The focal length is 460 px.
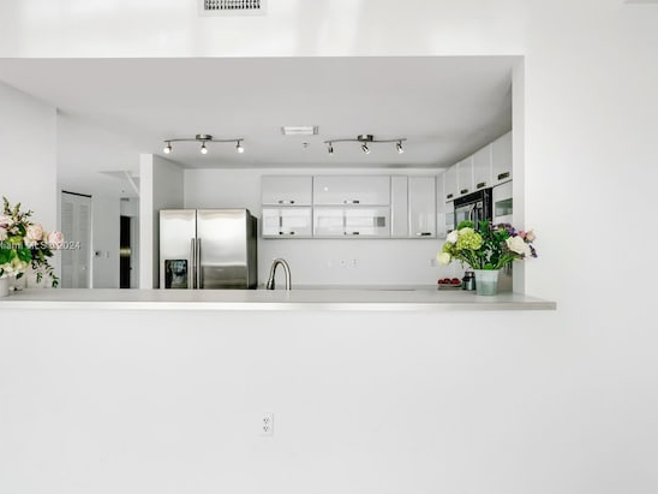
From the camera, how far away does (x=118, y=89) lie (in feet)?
8.18

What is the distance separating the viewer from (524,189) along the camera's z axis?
83.6 inches

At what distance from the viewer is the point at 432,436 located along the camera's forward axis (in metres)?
2.14

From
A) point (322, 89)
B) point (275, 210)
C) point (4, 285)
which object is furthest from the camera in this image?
point (275, 210)

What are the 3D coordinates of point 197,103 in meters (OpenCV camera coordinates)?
(-0.80, -0.87, 2.80)

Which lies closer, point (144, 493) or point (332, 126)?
point (144, 493)

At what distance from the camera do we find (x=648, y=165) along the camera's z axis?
2124 millimetres

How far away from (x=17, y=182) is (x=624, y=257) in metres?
3.08

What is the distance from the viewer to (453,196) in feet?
14.9

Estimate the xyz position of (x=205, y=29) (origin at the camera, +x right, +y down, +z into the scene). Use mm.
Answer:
(-558, -984, 2076)

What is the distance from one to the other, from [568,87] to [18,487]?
10.2ft

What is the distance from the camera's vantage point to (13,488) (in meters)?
2.10

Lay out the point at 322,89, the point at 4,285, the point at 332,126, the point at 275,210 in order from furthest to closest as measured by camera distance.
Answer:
1. the point at 275,210
2. the point at 332,126
3. the point at 322,89
4. the point at 4,285

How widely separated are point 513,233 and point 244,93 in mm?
1607

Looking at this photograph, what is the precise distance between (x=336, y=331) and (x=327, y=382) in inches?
9.5

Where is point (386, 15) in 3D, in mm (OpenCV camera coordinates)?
(253, -1035, 2079)

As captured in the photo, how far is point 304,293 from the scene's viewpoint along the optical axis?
87.9 inches

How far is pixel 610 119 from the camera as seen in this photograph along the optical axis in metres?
2.12

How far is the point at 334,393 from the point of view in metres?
2.14

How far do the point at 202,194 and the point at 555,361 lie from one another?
4.11m

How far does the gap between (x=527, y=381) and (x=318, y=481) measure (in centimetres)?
105

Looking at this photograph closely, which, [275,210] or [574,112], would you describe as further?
[275,210]

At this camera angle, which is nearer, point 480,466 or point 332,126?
point 480,466
